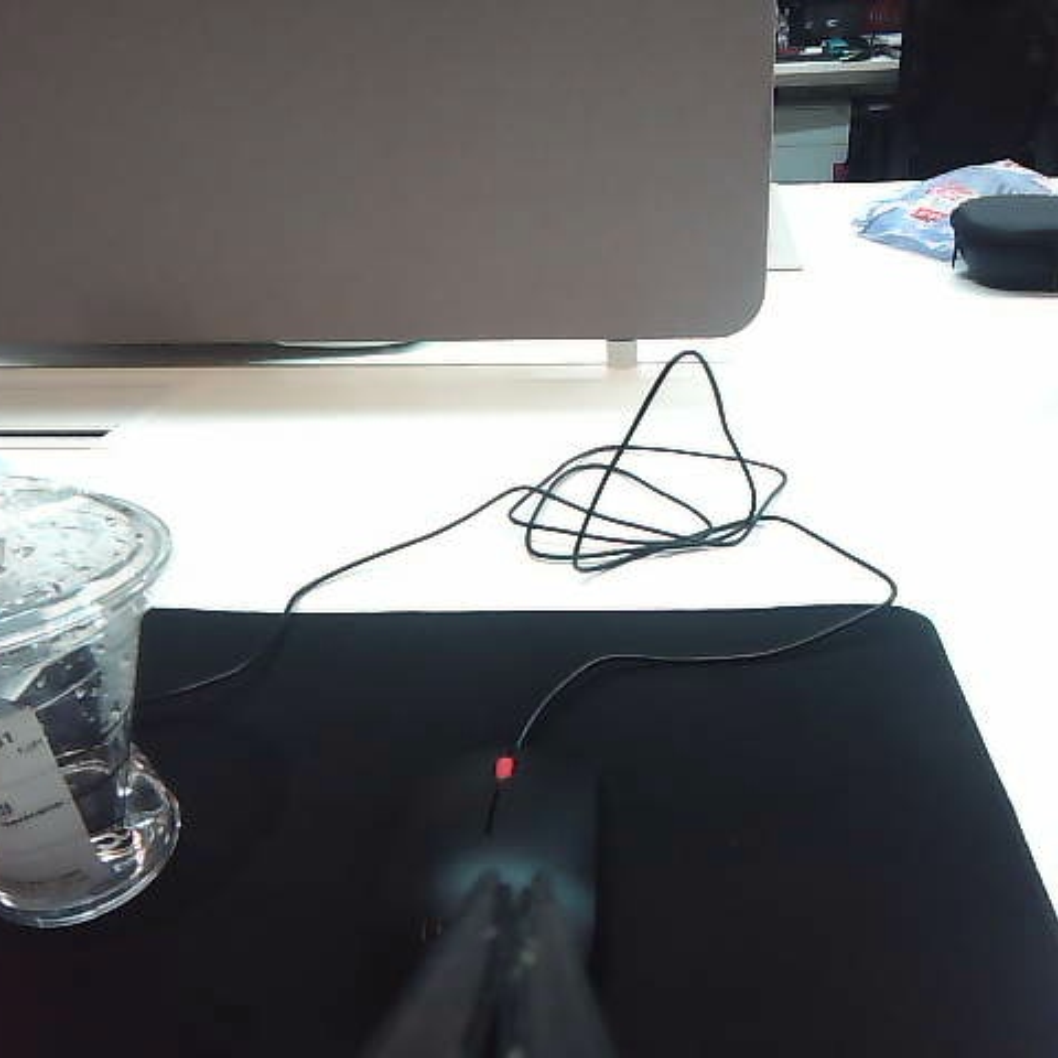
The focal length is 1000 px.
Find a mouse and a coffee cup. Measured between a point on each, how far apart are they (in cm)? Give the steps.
Mouse: at (512, 825), depth ~ 27.9 cm
Coffee cup: at (40, 697), depth ~ 24.8 cm
Gap in the image plane ~ 12.0 cm
Depth gap = 27.9 - 24.8 = 3.1 cm
Distance = sqrt(gap in the image plane**2 + depth gap**2) = sqrt(12.0**2 + 3.1**2) = 12.4 cm
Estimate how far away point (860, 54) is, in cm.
357.5
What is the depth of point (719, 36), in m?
0.610
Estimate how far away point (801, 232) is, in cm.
108.8
